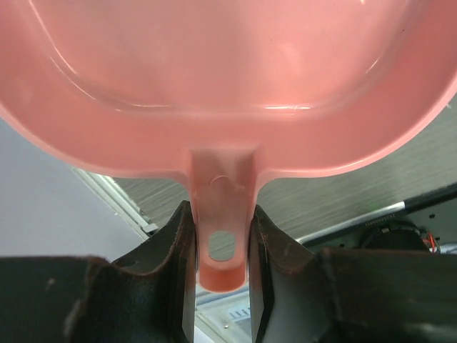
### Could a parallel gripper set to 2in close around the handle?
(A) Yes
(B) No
(A)

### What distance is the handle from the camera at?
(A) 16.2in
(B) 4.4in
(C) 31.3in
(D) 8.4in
(B)

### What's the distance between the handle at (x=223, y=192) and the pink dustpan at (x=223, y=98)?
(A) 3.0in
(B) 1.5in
(B)

